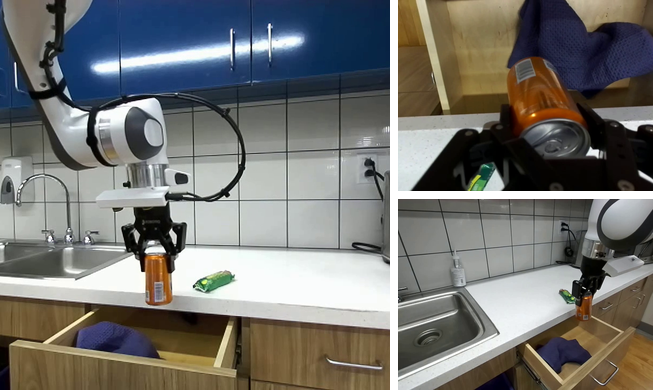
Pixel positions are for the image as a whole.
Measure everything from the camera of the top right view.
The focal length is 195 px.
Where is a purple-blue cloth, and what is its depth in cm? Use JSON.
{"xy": [567, 44], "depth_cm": 30.8}
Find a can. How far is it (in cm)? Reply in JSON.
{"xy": [540, 82], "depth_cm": 16.3}
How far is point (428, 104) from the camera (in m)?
0.407
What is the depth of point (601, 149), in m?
0.113
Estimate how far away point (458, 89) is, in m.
0.389
